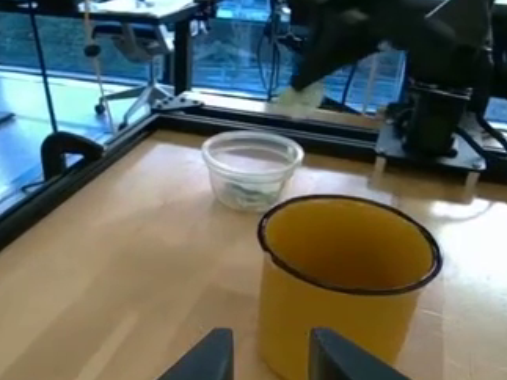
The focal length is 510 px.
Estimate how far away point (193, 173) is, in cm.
60.8
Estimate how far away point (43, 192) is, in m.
0.523
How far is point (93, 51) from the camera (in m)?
1.873
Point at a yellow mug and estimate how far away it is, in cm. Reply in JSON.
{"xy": [352, 259], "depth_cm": 36.9}
